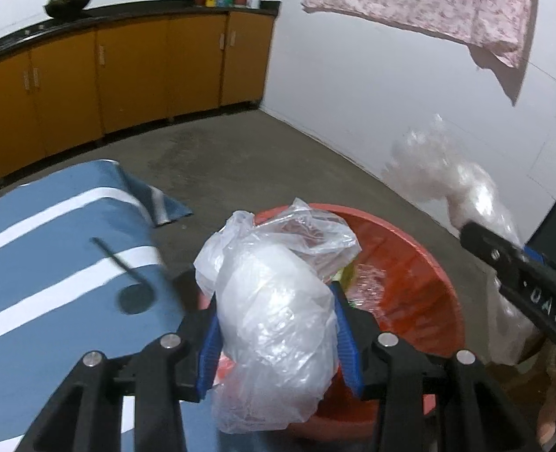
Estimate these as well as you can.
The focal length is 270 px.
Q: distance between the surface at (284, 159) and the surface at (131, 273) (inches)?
Roughly 50.2 in.
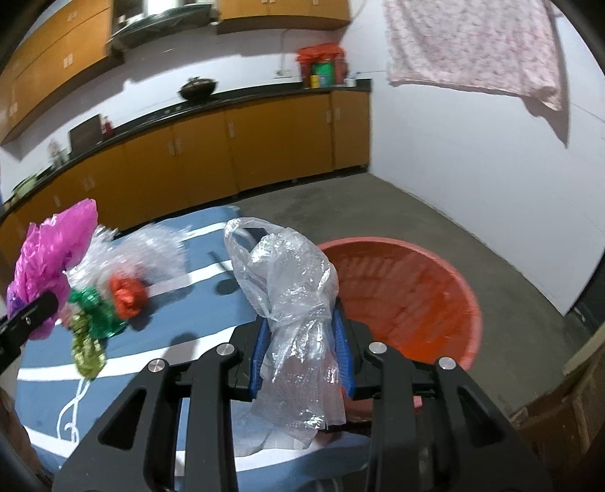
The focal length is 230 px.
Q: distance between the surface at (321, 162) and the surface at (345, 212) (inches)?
Roughly 22.2 in.
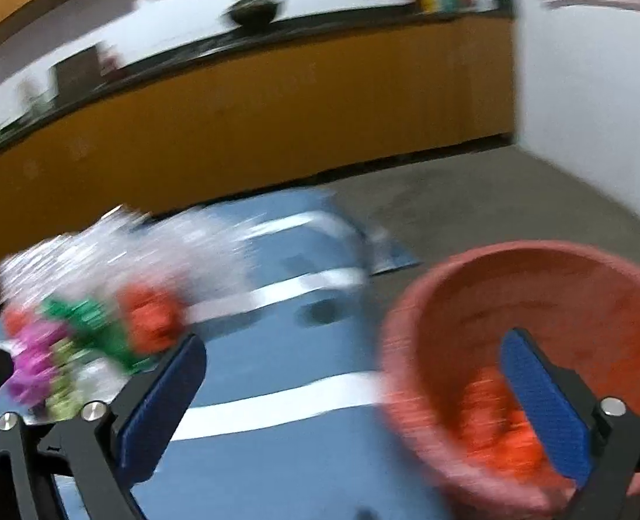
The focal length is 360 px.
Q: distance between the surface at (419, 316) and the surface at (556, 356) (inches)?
Roughly 8.6 in.
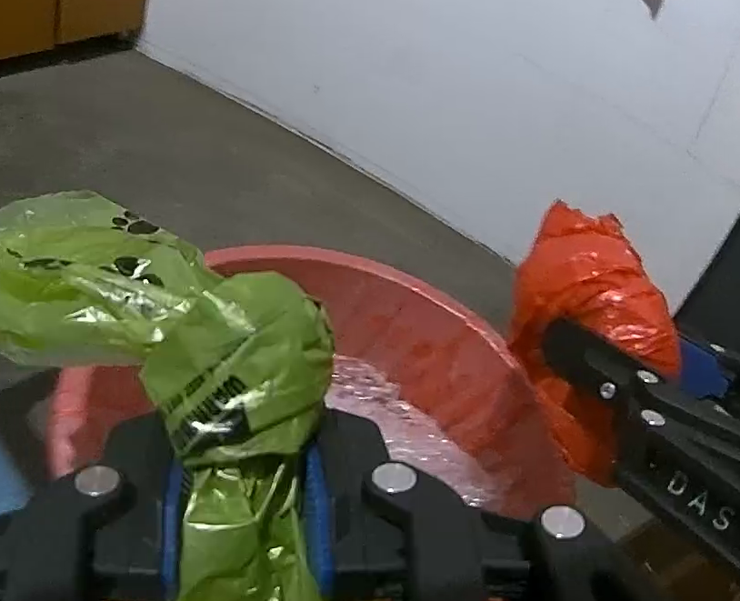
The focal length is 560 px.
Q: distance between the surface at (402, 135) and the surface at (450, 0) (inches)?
Roughly 14.8 in.
